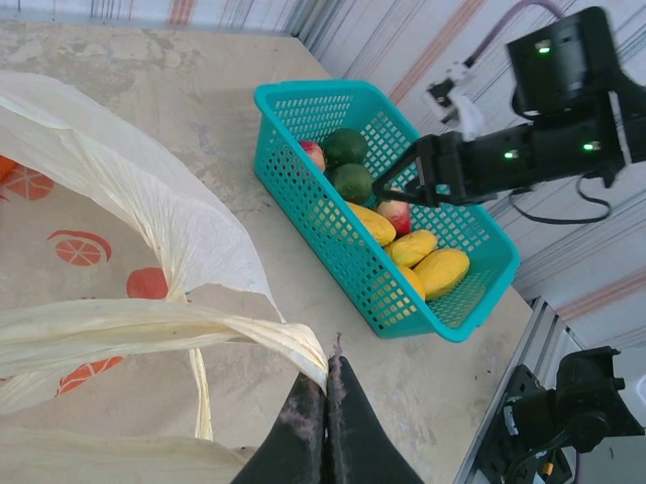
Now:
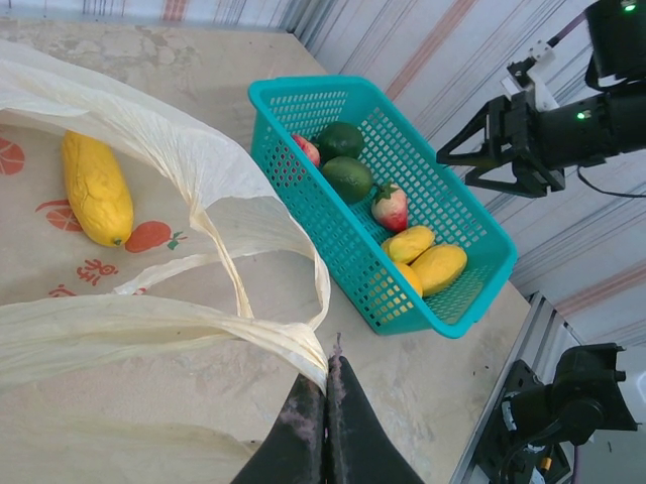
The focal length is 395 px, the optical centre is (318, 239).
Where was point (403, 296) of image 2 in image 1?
[406, 300]
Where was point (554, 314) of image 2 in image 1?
[556, 319]
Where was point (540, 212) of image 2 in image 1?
[542, 217]
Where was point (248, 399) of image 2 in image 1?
[252, 401]
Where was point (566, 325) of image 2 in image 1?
[568, 330]
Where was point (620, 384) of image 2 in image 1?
[620, 392]
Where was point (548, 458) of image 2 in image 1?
[550, 463]
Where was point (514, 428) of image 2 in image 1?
[516, 432]
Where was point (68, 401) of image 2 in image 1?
[73, 401]
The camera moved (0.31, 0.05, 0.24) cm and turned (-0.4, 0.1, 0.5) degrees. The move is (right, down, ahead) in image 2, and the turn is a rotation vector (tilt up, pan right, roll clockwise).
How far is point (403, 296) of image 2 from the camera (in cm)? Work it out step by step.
Same point in image 1: (406, 300)
Lens distortion: small
Corrected for the turn = (406, 300) rotated by (0.4, -0.1, -0.5) degrees = (406, 296)
Shift in x = 406 - 403 = 3 px, too small to triangulate
Depth ≈ 39.2 cm
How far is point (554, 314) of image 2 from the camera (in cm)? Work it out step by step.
Same point in image 1: (556, 319)
Lens distortion: small
Corrected for the turn = (556, 319) rotated by (0.4, -0.1, -0.5) degrees = (555, 314)
Shift in x = 555 - 554 = 1 px, too small to triangulate
Depth ≈ 72.0 cm
